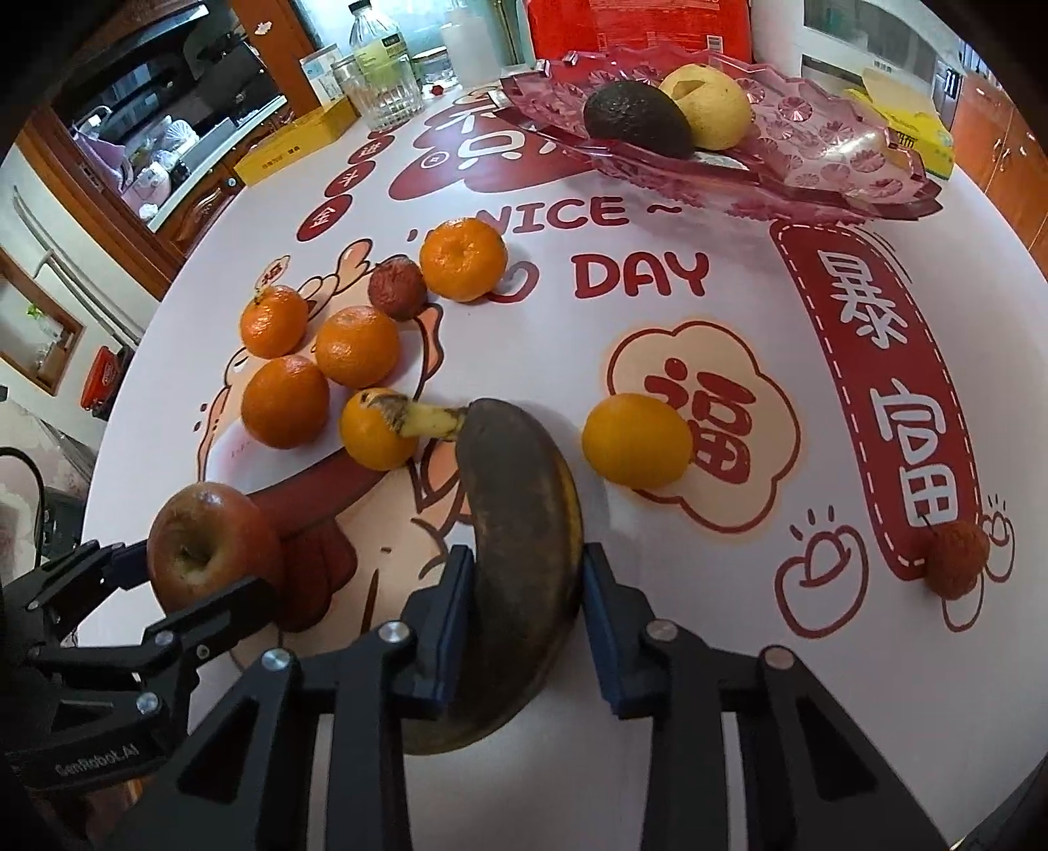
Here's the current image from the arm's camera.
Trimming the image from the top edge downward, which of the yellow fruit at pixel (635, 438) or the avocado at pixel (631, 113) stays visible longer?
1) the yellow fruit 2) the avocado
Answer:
1
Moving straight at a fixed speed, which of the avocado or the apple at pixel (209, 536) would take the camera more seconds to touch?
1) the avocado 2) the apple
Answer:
1
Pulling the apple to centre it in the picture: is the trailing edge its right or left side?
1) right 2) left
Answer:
2
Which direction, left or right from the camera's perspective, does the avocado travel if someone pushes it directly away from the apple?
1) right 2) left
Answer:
1
